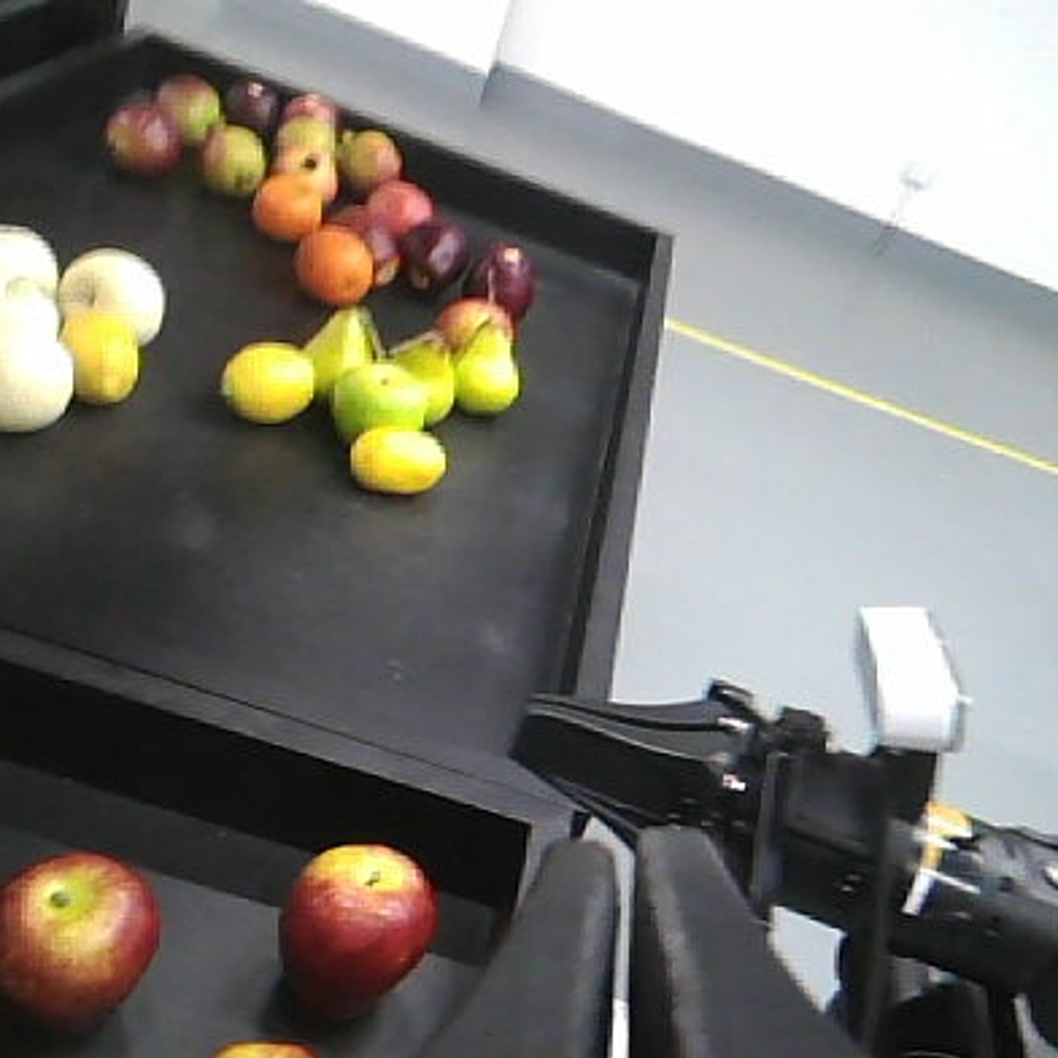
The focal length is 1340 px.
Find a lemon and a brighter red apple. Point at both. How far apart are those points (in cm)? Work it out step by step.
Lemon: pixel (271, 376), depth ~ 108.8 cm
Brighter red apple: pixel (363, 905), depth ~ 66.2 cm
Gap across the image ~ 36.6 cm
Depth gap = 108.8 - 66.2 = 42.6 cm
Total distance = sqrt(gap across the image**2 + depth gap**2) = sqrt(36.6**2 + 42.6**2) = 56.2 cm
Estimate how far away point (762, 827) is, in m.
0.461
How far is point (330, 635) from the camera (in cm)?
91.6
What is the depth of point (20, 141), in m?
1.369
